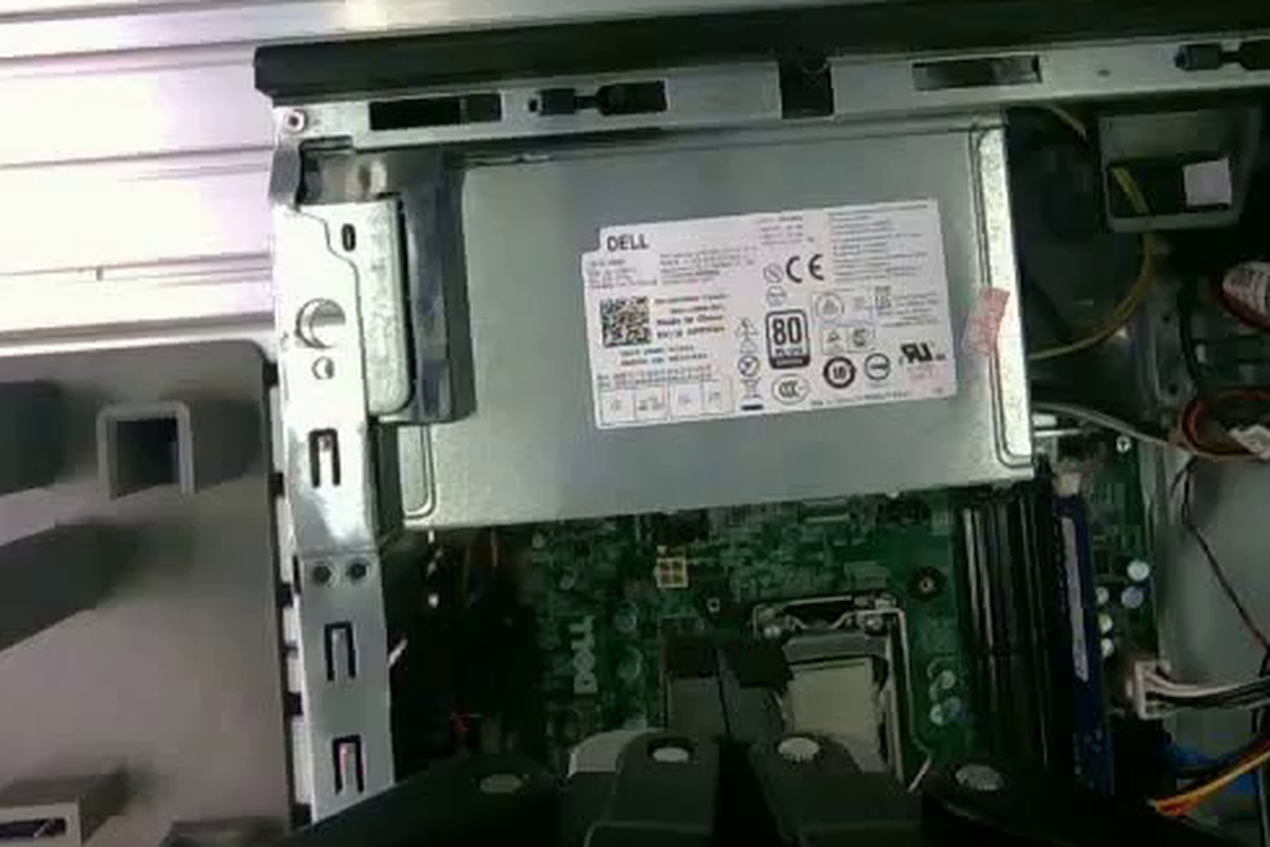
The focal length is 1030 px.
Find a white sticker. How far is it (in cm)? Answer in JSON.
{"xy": [736, 315], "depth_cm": 21.9}
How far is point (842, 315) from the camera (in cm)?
22.0
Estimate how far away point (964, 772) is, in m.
0.107
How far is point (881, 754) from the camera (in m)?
0.352
